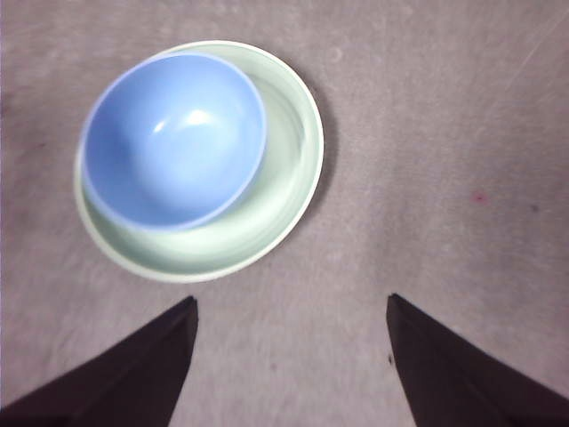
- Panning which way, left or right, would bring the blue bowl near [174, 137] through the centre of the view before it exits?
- left
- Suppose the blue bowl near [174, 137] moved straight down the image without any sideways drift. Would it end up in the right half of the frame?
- no
